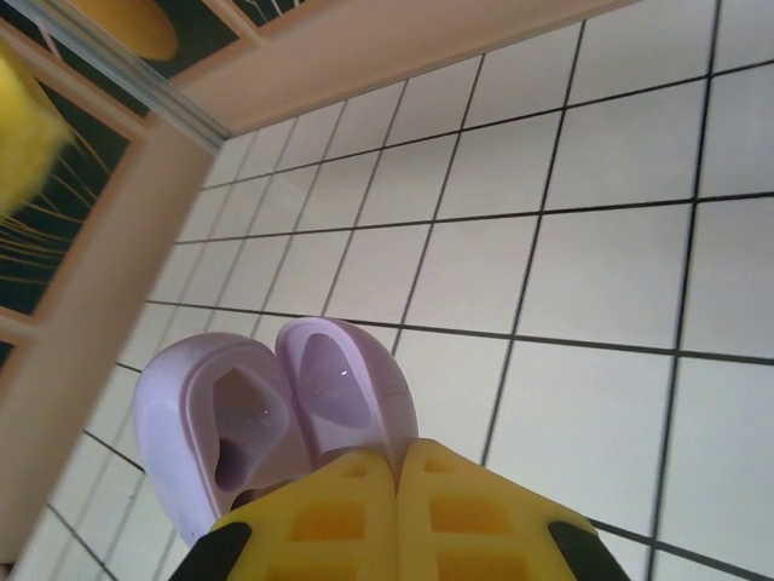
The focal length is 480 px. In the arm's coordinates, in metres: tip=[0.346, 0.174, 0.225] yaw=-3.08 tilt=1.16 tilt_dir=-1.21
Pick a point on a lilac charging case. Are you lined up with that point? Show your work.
Lilac charging case: pixel (237, 420)
Spot straight below the gripper: (397, 471)
Offset right in the picture: about -0.014 m
Offset up in the picture: about 0.005 m
Picture right, in the arm's axes = (cos(yaw), sin(yaw)) = (cos(-3.08), sin(-3.08)) = (-0.998, -0.062)
Picture up, in the arm's axes = (-sin(yaw), cos(yaw)) = (0.062, -0.998)
Move = offset right * picture right + offset up * picture up = -0.014 * (-0.998, -0.062) + 0.005 * (0.062, -0.998) = (0.014, -0.004) m
Goal = tip + move = (0.346, 0.174) + (0.014, -0.004) = (0.360, 0.170) m
Distance to move = sqrt(0.014^2 + (-0.004)^2) = 0.015 m
Lined up (within 0.02 m)? 0.015 < 0.02, so yes
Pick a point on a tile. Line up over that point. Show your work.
Tile: pixel (582, 410)
Spot straight below the gripper: (397, 471)
Offset right in the picture: about -0.010 m (as if seen from straight overhead; perspective puts the point's pixel right of the landing spot)
Offset up in the picture: about 0.079 m
Picture right, in the arm's axes = (cos(yaw), sin(yaw)) = (cos(-3.08), sin(-3.08)) = (-0.998, -0.062)
Picture up, in the arm's axes = (-sin(yaw), cos(yaw)) = (0.062, -0.998)
Move = offset right * picture right + offset up * picture up = -0.010 * (-0.998, -0.062) + 0.079 * (0.062, -0.998) = (0.015, -0.078) m
Goal = tip + move = (0.346, 0.174) + (0.015, -0.078) = (0.361, 0.096) m
Distance to move = sqrt(0.015^2 + (-0.078)^2) = 0.079 m
Already lined up (within 0.02 m)? 0.079 >= 0.02, so no
